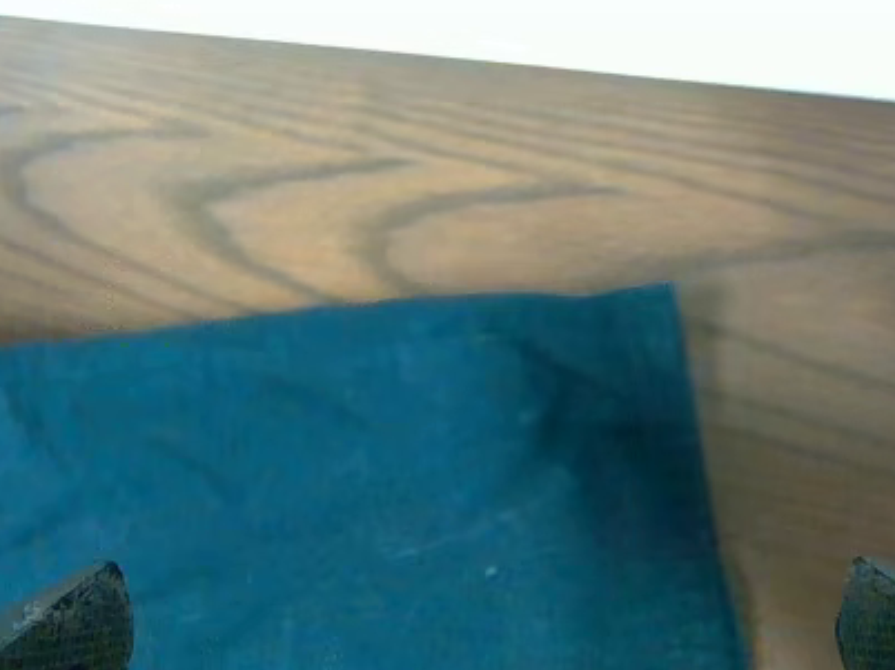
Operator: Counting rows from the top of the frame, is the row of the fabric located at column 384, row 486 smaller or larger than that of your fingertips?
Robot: smaller
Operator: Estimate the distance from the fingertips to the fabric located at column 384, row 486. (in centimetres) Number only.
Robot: 15.9
